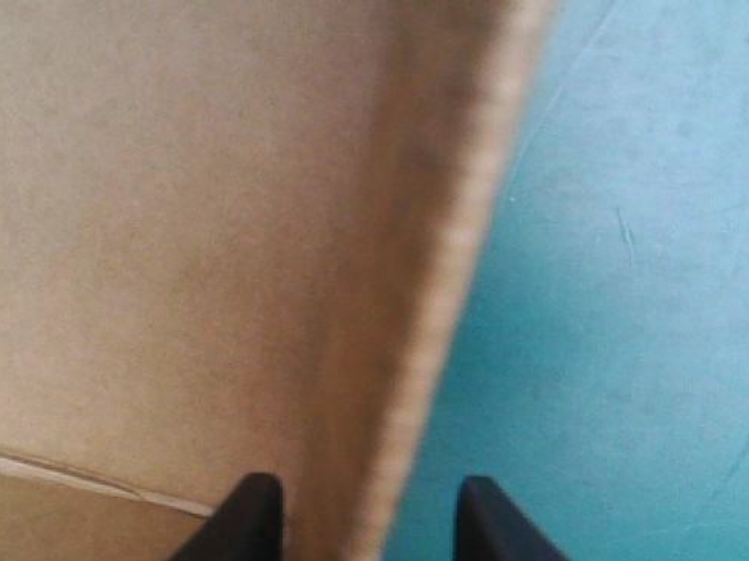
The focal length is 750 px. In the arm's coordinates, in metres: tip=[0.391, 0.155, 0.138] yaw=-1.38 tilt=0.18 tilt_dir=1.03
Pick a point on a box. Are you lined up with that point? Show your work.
Box: at (150, 230)
Going straight down, the gripper lands at: (395, 421)
Offset right in the picture ≈ -0.054 m
Offset up in the picture ≈ 0.041 m
Picture right, in the arm's axes = (cos(yaw), sin(yaw)) = (cos(-1.38), sin(-1.38)) = (0.190, -0.982)
Picture up, in the arm's axes = (-sin(yaw), cos(yaw)) = (0.982, 0.190)
Move = offset right × picture right + offset up × picture up = -0.054 × (0.190, -0.982) + 0.041 × (0.982, 0.190) = (0.030, 0.061) m
Goal = tip + move = (0.391, 0.155) + (0.030, 0.061) = (0.421, 0.216) m
Distance to move = √(0.030² + 0.061²) = 0.068 m
Lined up (within 0.02 m)? 0.068 ≥ 0.02, so no
